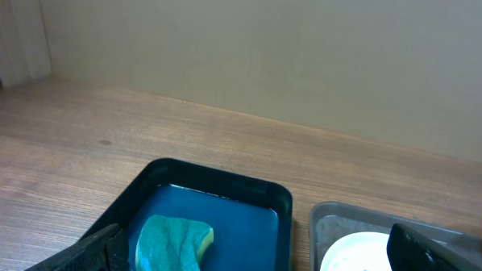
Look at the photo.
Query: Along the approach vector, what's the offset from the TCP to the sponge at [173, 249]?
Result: 102 millimetres
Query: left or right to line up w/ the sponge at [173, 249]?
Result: left
